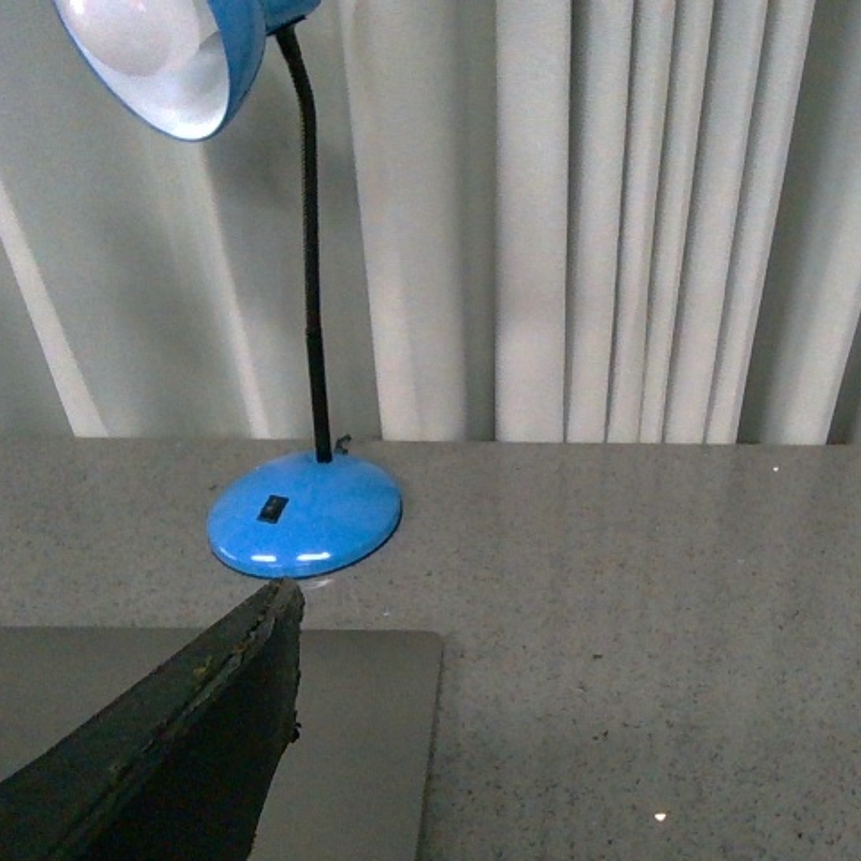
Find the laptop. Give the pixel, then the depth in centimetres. [370, 736], 36.3 cm
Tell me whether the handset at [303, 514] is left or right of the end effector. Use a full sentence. I can't see the handset here.
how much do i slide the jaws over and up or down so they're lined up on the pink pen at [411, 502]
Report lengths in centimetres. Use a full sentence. I can't see the pink pen here.
